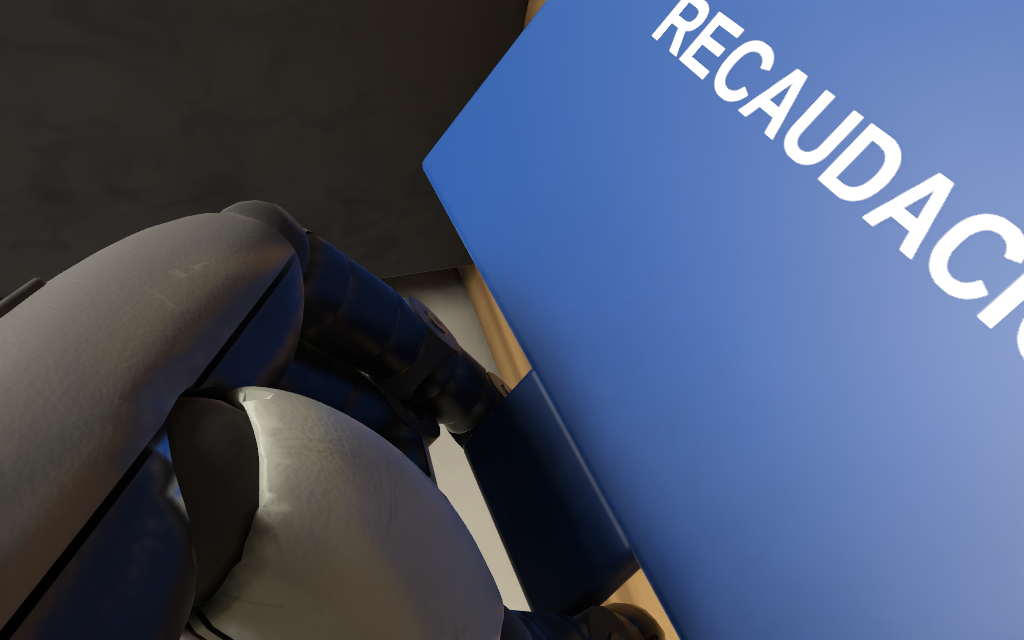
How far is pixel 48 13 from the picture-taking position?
38.0 cm

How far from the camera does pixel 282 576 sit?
74 millimetres

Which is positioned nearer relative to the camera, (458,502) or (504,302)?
(504,302)

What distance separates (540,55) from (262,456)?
12.5cm

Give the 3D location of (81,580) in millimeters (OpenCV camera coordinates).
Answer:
(-29, 17, 59)

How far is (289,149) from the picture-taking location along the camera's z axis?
18.87 inches

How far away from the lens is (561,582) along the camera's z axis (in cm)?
12.9

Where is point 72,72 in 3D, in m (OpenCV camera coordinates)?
(-0.203, -0.114, 0.404)

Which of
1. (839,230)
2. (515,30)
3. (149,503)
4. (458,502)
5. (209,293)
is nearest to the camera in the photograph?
(149,503)

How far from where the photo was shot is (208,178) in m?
0.477

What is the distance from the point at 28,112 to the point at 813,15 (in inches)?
15.59

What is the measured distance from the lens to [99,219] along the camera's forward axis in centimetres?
47.4

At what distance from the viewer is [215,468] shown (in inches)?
2.89

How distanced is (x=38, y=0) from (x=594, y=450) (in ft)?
1.178

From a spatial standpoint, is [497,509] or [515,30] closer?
[497,509]

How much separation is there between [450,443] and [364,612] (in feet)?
1.647

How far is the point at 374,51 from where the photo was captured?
1.471 ft

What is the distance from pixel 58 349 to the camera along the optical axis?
72mm

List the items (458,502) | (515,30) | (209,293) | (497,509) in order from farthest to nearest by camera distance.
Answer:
(458,502)
(515,30)
(497,509)
(209,293)

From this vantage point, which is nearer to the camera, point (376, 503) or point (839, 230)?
point (376, 503)

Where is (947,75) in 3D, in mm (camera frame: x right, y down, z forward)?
(56, -31, 112)

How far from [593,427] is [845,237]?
0.046 m
